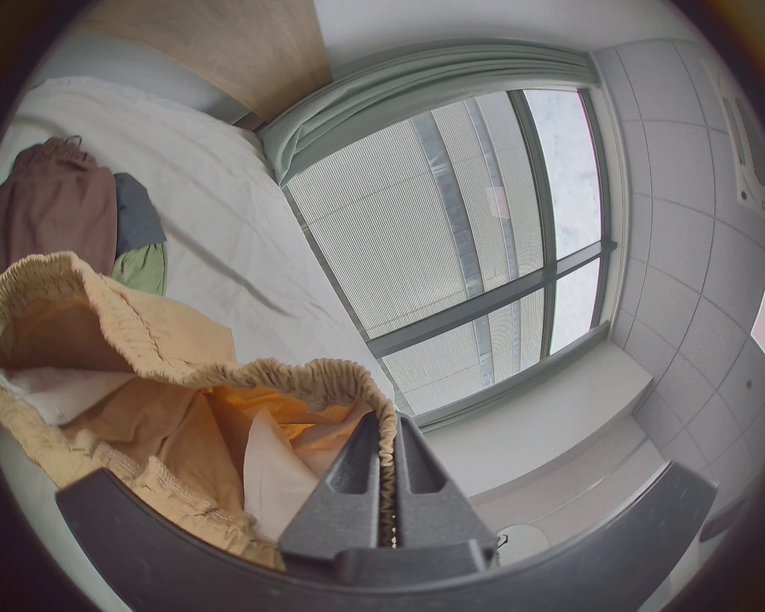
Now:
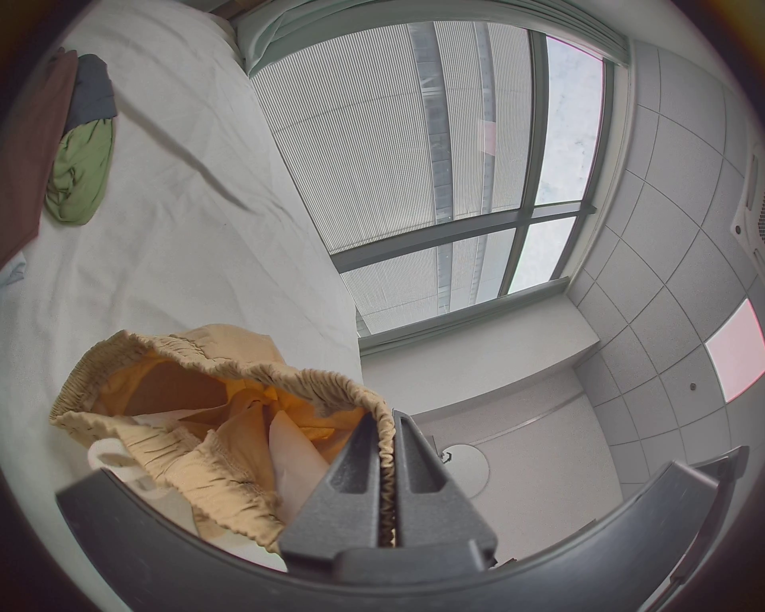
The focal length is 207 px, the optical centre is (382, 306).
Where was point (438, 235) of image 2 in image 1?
[472, 309]
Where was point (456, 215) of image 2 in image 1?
[485, 281]
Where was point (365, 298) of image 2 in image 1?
[405, 377]
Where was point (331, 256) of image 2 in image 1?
[369, 339]
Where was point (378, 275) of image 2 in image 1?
[416, 354]
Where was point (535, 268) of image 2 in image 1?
[575, 315]
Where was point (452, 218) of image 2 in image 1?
[482, 285]
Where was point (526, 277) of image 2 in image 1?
[568, 327]
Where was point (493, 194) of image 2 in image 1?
[516, 255]
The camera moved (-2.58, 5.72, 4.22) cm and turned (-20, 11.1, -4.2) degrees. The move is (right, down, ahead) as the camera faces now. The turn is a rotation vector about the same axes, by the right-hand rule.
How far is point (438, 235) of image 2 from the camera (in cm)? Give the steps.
Same point in image 1: (472, 309)
Lens distortion: small
With the camera's turn undone = (472, 309) rotated by (20, -11.1, 4.2) degrees = (433, 241)
Disparity in y = 241 - 235 = 6 px, too small to triangulate
Estimated depth ≈ 145.0 cm
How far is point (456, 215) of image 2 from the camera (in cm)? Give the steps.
Same point in image 1: (485, 281)
Lens distortion: too large to triangulate
Estimated depth ≈ 145.7 cm
